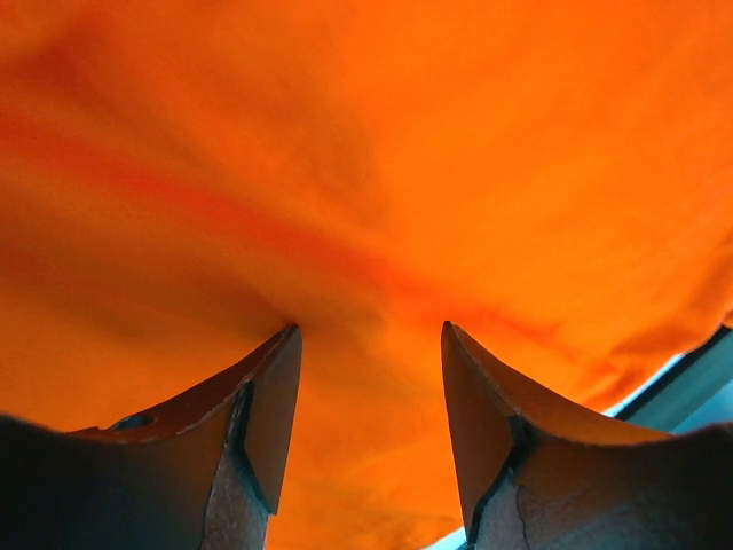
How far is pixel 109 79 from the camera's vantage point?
0.101 m

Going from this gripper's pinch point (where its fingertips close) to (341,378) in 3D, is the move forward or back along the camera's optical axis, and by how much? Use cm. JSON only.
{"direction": "forward", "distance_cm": 3.4}

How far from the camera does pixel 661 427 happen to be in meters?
0.447

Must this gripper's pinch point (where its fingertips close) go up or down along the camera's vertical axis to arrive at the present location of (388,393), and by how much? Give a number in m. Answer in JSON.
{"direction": "down", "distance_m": 0.033}

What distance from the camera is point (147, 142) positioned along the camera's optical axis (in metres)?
0.111

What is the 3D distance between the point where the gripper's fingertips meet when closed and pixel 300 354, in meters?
0.024

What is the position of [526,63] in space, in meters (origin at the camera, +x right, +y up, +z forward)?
(0.050, 0.070, 0.145)

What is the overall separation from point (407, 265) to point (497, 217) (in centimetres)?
4.1

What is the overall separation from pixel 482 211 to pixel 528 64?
0.052 m

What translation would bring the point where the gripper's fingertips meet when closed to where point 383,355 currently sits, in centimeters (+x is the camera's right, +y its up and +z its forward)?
(0.6, -1.4, 3.5)

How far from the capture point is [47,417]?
0.454 feet

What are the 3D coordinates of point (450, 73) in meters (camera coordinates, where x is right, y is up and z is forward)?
(0.023, 0.061, 0.135)

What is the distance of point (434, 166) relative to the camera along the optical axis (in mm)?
150

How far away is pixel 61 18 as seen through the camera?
92mm

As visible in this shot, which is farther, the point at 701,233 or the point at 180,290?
the point at 701,233

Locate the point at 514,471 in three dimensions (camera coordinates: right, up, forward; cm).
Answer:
(2.3, -3.1, 7.2)

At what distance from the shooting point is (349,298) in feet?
0.532

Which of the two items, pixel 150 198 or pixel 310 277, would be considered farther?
pixel 310 277

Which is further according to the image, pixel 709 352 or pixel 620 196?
pixel 709 352

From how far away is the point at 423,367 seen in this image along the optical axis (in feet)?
0.658

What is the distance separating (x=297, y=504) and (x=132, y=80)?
0.192m

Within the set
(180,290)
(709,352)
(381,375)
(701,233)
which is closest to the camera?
(180,290)

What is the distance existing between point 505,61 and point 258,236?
9.5 cm

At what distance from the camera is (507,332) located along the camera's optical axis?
8.60 inches

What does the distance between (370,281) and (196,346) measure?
6.4 centimetres

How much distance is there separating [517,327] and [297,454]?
11.9 centimetres

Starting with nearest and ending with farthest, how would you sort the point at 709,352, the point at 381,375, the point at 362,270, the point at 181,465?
the point at 181,465 → the point at 362,270 → the point at 381,375 → the point at 709,352
